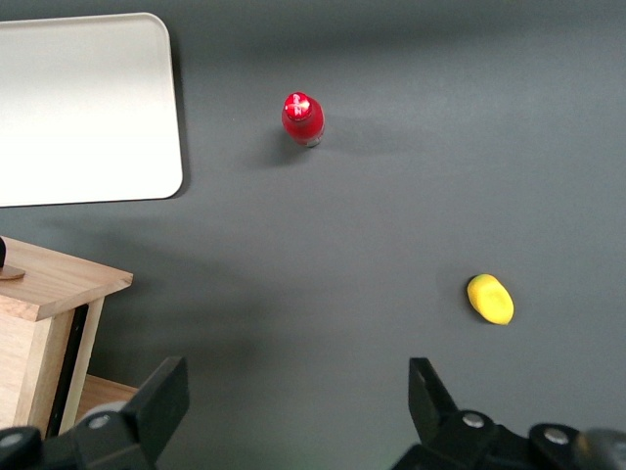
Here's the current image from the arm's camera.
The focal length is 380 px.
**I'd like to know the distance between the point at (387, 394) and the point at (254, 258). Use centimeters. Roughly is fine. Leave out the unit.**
31

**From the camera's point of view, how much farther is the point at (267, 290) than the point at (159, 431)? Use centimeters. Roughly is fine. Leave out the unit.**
49

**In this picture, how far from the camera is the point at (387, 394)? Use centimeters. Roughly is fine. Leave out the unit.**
62

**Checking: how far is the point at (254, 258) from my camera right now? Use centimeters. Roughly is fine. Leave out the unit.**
60

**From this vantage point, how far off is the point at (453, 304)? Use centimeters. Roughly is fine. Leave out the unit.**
60

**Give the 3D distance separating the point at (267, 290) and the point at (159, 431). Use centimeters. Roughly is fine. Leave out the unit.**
49

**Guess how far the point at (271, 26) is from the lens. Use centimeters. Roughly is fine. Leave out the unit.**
56

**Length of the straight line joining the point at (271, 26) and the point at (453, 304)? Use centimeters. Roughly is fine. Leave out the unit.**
51

